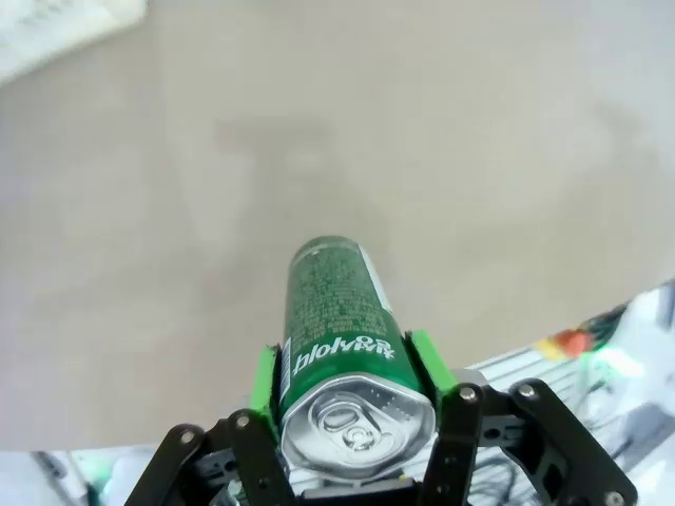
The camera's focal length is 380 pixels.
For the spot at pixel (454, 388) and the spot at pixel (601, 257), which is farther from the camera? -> The spot at pixel (601, 257).
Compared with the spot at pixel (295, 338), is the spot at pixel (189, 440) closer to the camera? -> Yes.
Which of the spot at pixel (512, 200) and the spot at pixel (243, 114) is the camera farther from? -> The spot at pixel (512, 200).
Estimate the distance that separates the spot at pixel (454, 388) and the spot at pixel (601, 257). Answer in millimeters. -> 384 mm.
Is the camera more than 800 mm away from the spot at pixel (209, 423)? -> No.
